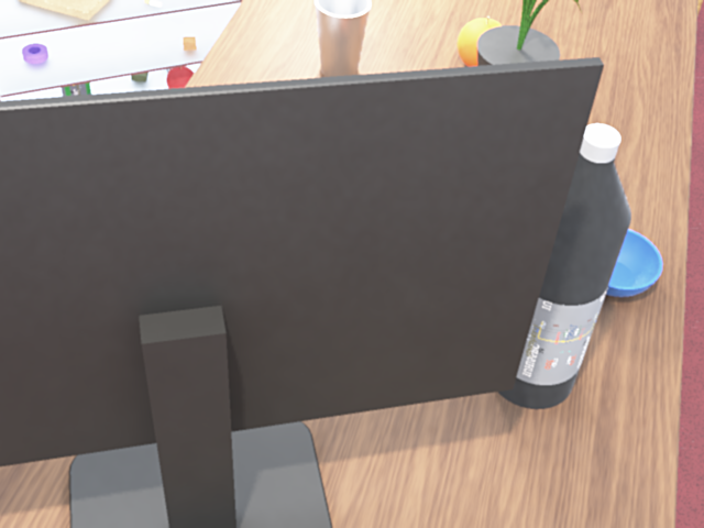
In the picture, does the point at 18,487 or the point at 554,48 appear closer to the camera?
the point at 18,487

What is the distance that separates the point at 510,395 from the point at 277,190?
1.471 feet

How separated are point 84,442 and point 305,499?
21.7 cm

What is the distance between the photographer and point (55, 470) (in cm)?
91.4

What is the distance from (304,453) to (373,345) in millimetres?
210

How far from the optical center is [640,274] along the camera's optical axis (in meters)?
1.114

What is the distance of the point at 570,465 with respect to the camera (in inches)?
37.15

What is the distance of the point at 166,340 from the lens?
66.5cm

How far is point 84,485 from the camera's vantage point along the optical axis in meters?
0.893

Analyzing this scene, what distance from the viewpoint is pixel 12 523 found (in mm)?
876

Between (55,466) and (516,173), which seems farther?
(55,466)

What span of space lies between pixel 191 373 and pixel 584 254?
0.343 m

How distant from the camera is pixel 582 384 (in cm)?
101.2

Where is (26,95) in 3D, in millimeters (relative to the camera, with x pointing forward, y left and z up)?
(2764, 883, 459)

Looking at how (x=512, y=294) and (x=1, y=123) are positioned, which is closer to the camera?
(x=1, y=123)

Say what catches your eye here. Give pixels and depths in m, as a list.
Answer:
- cup [341, 34]: 1.287 m
- bottle [575, 275]: 0.848 m

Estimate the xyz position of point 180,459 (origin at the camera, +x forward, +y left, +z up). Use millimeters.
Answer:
(766, 130, -148)

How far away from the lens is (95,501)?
2.896 feet
